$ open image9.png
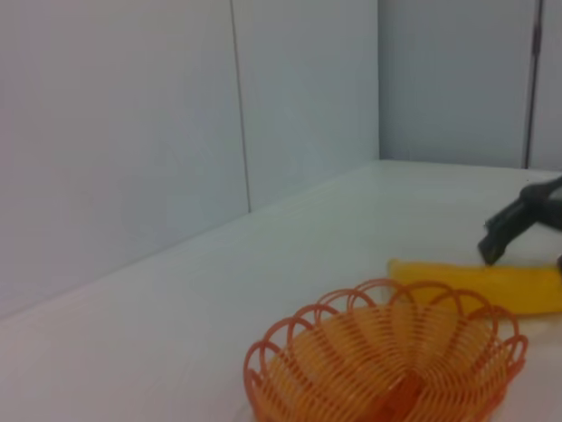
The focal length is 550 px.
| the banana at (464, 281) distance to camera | 0.428m |
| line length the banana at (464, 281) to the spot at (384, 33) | 0.683m |
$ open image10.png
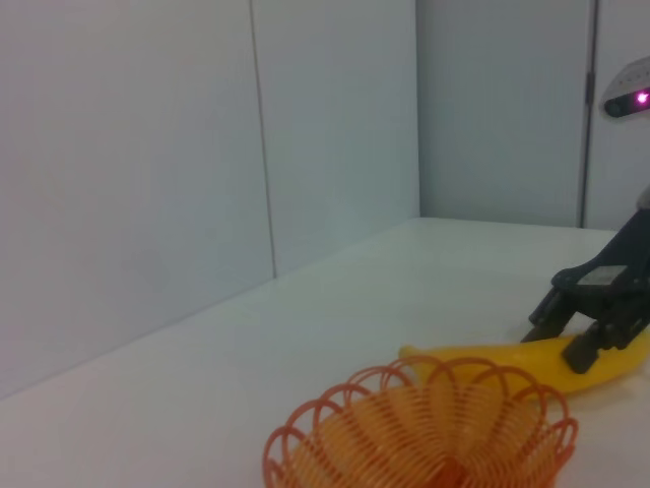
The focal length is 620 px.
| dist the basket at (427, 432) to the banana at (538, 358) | 0.110m |
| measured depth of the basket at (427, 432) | 0.365m |
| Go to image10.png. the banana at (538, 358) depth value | 0.425m |
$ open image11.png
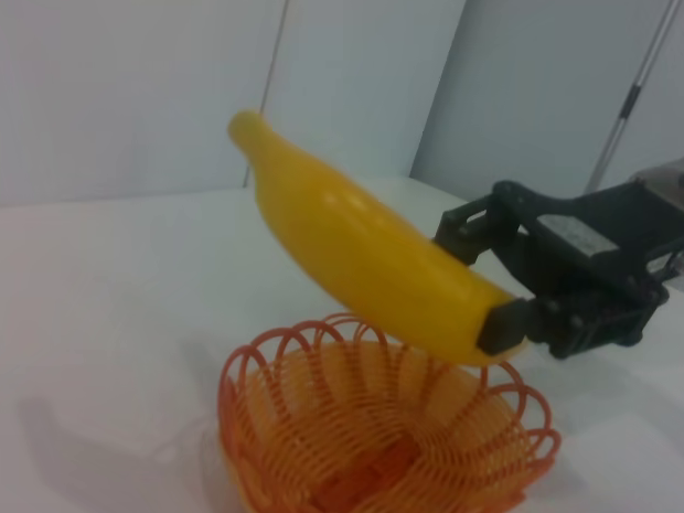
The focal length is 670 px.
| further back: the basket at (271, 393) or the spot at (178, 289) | the spot at (178, 289) |
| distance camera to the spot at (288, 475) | 0.284m |
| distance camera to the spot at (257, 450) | 0.279m |
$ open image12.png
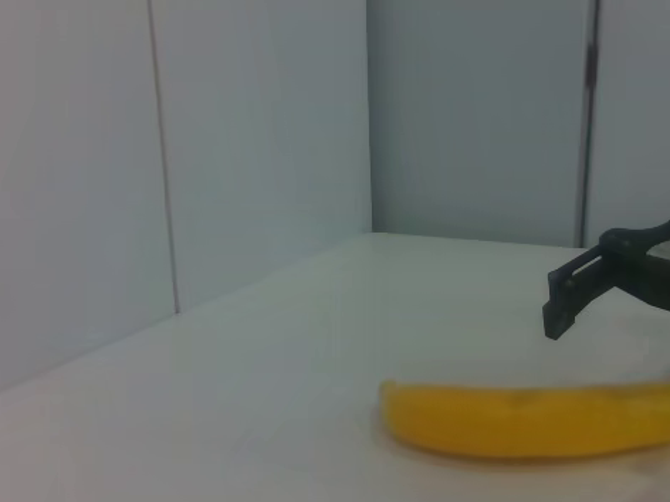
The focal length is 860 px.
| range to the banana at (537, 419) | 0.464m |
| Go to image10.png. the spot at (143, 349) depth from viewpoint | 0.569m |
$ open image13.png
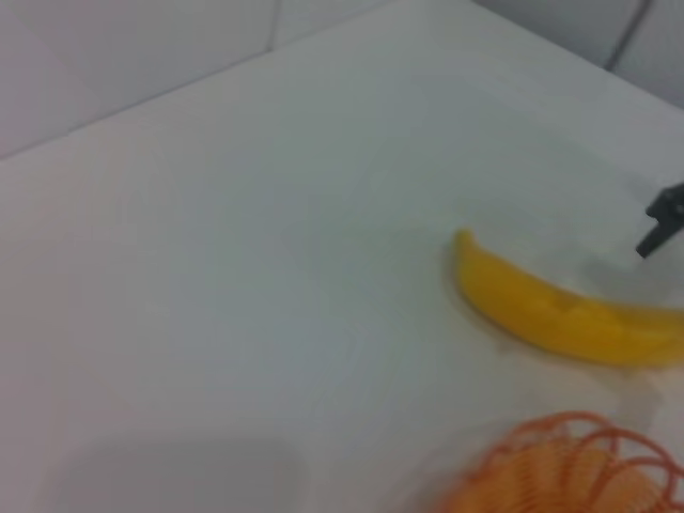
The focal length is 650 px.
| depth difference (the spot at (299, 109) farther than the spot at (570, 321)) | 0.157m |
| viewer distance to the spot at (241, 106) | 0.540m |
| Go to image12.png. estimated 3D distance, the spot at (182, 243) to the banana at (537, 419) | 0.396m |
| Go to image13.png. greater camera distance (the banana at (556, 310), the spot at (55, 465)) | the banana at (556, 310) |
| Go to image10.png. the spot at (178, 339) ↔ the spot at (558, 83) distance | 0.659m |
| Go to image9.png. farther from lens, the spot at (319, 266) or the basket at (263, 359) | the spot at (319, 266) |
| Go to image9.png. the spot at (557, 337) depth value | 0.401m |
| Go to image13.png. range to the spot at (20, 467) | 0.282m |
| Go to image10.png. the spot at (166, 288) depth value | 0.610m |
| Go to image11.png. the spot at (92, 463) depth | 0.279m |
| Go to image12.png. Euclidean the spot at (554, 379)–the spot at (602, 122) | 0.456m |
